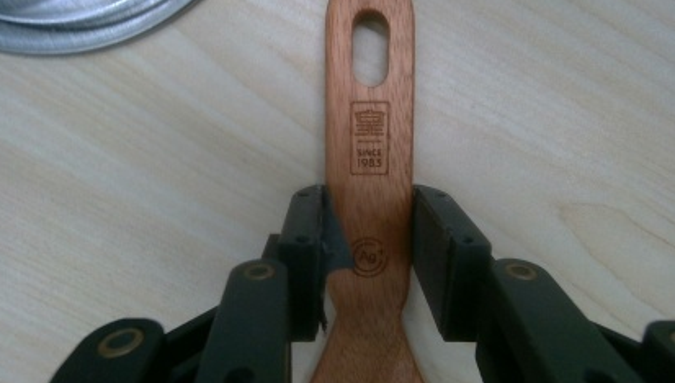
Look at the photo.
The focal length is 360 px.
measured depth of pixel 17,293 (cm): 11.7
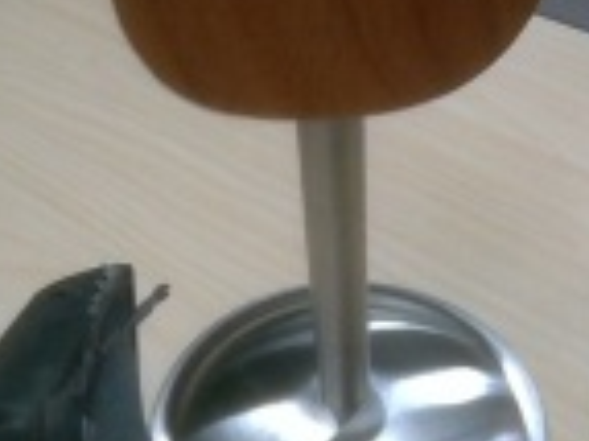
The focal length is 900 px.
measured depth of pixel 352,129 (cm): 24.7
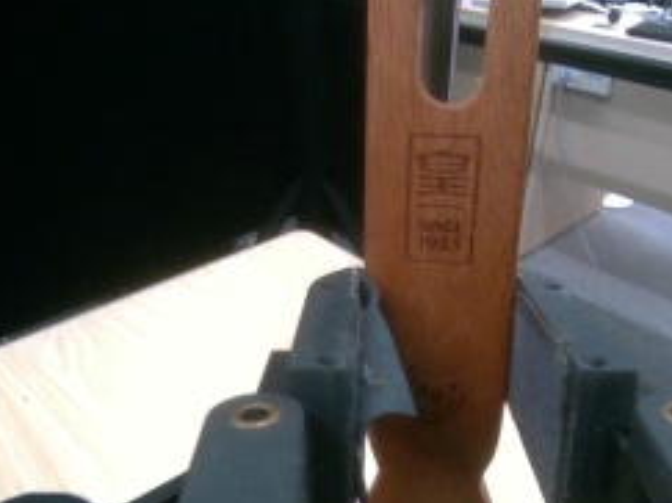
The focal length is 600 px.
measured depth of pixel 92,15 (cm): 93.7
